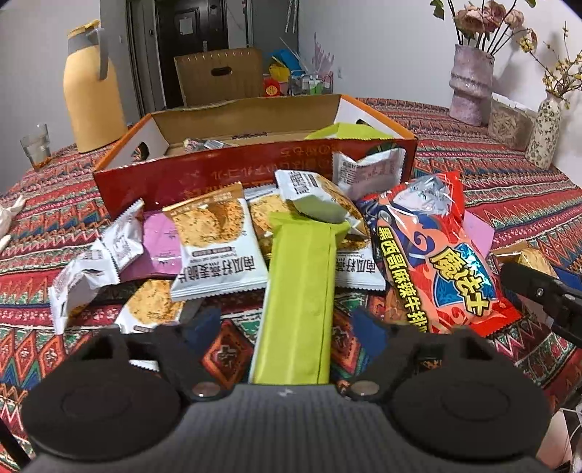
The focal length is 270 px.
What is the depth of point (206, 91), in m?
1.03
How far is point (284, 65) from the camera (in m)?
2.33
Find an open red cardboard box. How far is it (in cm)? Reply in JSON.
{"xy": [204, 175], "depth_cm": 22.9}
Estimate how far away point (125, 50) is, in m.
2.18
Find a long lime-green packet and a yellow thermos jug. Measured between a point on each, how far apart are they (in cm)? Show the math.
Long lime-green packet: at (302, 287), depth ~ 14.5 cm
Yellow thermos jug: at (91, 91), depth ~ 40.5 cm
Difference across the image ~ 55.6 cm
Depth difference = 40.5 - 14.5 = 26.0 cm
Total distance = sqrt(difference across the image**2 + depth difference**2) = sqrt(55.6**2 + 26.0**2) = 61.4 cm
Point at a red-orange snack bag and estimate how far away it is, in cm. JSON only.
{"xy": [440, 255], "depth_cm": 16.9}
